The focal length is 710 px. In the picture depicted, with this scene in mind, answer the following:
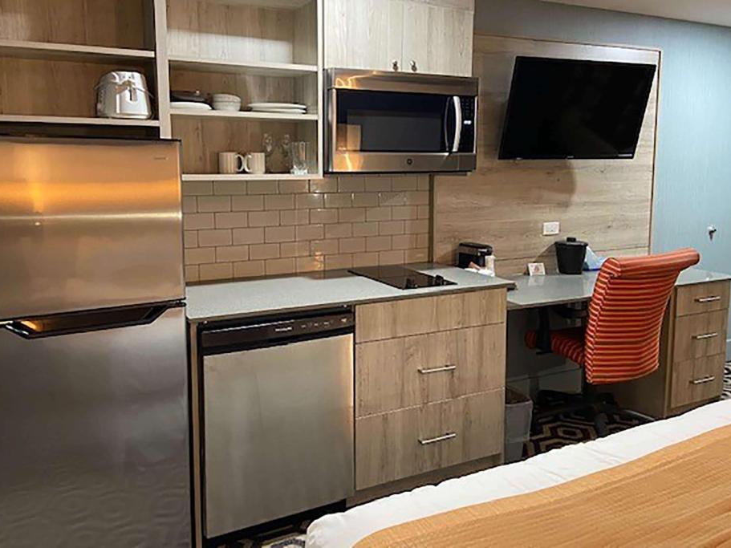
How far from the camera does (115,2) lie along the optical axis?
2.95m

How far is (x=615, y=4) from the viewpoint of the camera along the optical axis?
419cm

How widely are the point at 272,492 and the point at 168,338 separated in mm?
797

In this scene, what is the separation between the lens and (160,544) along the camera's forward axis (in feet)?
8.60

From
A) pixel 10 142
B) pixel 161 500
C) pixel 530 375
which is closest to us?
pixel 10 142

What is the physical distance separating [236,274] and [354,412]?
3.01ft

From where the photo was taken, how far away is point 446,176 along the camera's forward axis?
153 inches

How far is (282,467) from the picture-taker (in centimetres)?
285

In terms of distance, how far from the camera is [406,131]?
330cm

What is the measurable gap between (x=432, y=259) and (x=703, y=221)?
7.75ft

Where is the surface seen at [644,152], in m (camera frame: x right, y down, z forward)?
(1.83, -0.79, 4.66)

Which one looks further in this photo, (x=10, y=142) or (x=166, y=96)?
(x=166, y=96)

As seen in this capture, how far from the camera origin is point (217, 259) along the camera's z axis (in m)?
3.34

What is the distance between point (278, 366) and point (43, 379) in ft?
2.81

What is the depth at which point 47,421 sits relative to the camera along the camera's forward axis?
234 centimetres

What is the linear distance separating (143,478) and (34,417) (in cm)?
46

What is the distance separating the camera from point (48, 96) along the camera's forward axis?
2.85 metres

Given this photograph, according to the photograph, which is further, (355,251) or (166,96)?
(355,251)

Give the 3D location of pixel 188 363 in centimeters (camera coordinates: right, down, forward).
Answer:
(-66, 34, 265)

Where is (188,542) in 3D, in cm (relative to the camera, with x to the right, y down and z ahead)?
(-68, 103, 270)

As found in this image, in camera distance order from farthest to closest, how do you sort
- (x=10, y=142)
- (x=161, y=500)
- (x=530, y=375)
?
(x=530, y=375) > (x=161, y=500) > (x=10, y=142)

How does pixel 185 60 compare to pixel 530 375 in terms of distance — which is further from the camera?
pixel 530 375

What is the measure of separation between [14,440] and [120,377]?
1.25 ft
